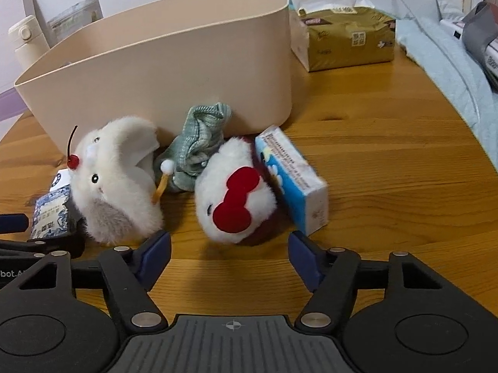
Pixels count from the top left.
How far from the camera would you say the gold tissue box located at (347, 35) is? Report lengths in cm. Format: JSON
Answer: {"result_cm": 30.8}
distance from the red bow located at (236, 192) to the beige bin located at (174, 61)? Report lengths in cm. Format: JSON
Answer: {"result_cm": 11.3}
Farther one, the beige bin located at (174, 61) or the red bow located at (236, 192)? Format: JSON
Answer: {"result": "beige bin"}
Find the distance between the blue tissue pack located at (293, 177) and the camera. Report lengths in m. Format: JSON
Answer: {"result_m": 0.169}
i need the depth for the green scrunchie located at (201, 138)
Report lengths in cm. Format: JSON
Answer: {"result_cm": 19.4}
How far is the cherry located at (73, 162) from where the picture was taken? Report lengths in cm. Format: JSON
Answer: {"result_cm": 18.5}
